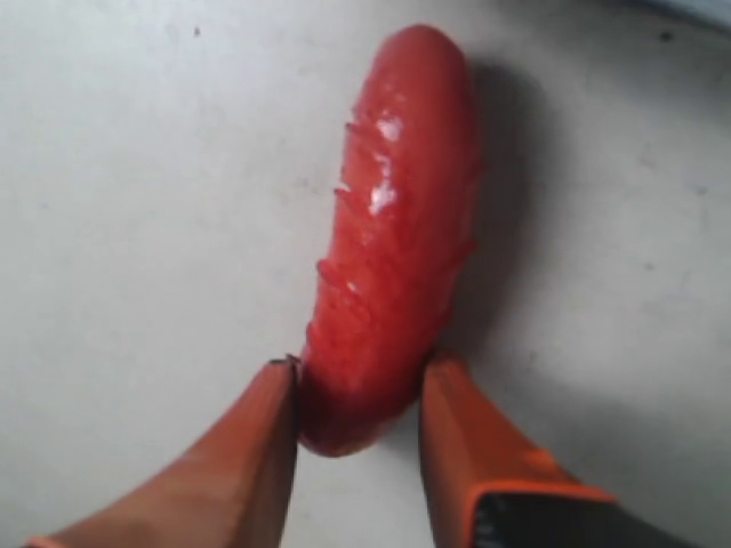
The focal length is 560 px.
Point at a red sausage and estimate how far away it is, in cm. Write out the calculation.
Location: (402, 234)
Edge pixels: (352, 451), (442, 35)
Apparent span = √((442 − 352)² + (451 − 35)²) = 426 px
True span ≈ 7.2 cm
Distance from the camera = focal length × true span ÷ apparent span = 560 × 7.2 ÷ 426 = 9.5 cm
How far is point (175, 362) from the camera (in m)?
0.16
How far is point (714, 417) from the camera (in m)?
0.13
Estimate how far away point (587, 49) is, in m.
0.11
